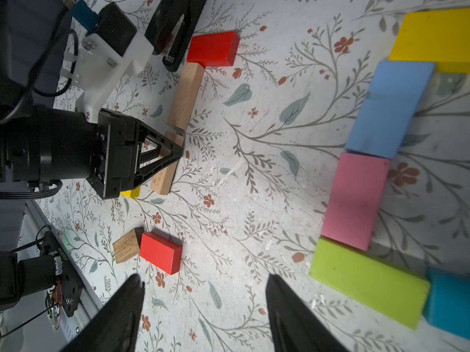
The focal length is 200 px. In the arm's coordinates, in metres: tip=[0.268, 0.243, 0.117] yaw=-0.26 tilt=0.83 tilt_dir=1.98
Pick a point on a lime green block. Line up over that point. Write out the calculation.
Lime green block: at (386, 287)
Where the gripper would land: (272, 247)
Gap right in the image ≈ 0.077 m
Gap up in the image ≈ -0.013 m
Image right, in the arm's axes = (cos(yaw), sin(yaw)) = (cos(-0.26), sin(-0.26)) = (0.966, -0.257)
Image up, in the arm's axes = (-sin(yaw), cos(yaw)) = (0.257, 0.966)
Move = gap right × image right + gap up × image up = 0.077 × (0.966, -0.257) + (-0.013) × (0.257, 0.966) = (0.071, -0.032) m
New position = tip + move = (0.268, 0.243) + (0.071, -0.032) = (0.339, 0.211) m
Length of the move = √(0.071² + (-0.032)²) = 0.078 m
Already lined up (within 0.02 m)? 0.078 ≥ 0.02, so no
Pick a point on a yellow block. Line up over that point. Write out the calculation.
Yellow block: at (435, 33)
Where the gripper would land: (272, 247)
Gap right in the image ≈ 0.114 m
Gap up in the image ≈ 0.138 m
Image right, in the arm's axes = (cos(yaw), sin(yaw)) = (cos(-0.26), sin(-0.26)) = (0.966, -0.257)
Image up, in the arm's axes = (-sin(yaw), cos(yaw)) = (0.257, 0.966)
Move = gap right × image right + gap up × image up = 0.114 × (0.966, -0.257) + 0.138 × (0.257, 0.966) = (0.146, 0.104) m
New position = tip + move = (0.268, 0.243) + (0.146, 0.104) = (0.414, 0.347) m
Length of the move = √(0.146² + 0.104²) = 0.179 m
Already lined up (within 0.02 m)? 0.179 ≥ 0.02, so no
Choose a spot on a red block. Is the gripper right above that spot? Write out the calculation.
Red block: at (213, 49)
Where the gripper would land: (272, 247)
Gap right in the image ≈ -0.050 m
Gap up in the image ≈ 0.199 m
Image right, in the arm's axes = (cos(yaw), sin(yaw)) = (cos(-0.26), sin(-0.26)) = (0.966, -0.257)
Image up, in the arm's axes = (-sin(yaw), cos(yaw)) = (0.257, 0.966)
Move = gap right × image right + gap up × image up = -0.050 × (0.966, -0.257) + 0.199 × (0.257, 0.966) = (0.003, 0.205) m
New position = tip + move = (0.268, 0.243) + (0.003, 0.205) = (0.271, 0.448) m
Length of the move = √(0.003² + 0.205²) = 0.205 m
Lined up (within 0.02 m)? 0.205 ≥ 0.02, so no
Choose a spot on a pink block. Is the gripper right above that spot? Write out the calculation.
Pink block: at (360, 177)
Where the gripper would land: (272, 247)
Gap right in the image ≈ 0.069 m
Gap up in the image ≈ 0.055 m
Image right, in the arm's axes = (cos(yaw), sin(yaw)) = (cos(-0.26), sin(-0.26)) = (0.966, -0.257)
Image up, in the arm's axes = (-sin(yaw), cos(yaw)) = (0.257, 0.966)
Move = gap right × image right + gap up × image up = 0.069 × (0.966, -0.257) + 0.055 × (0.257, 0.966) = (0.081, 0.035) m
New position = tip + move = (0.268, 0.243) + (0.081, 0.035) = (0.349, 0.278) m
Length of the move = √(0.081² + 0.035²) = 0.088 m
Lined up (within 0.02 m)? 0.088 ≥ 0.02, so no
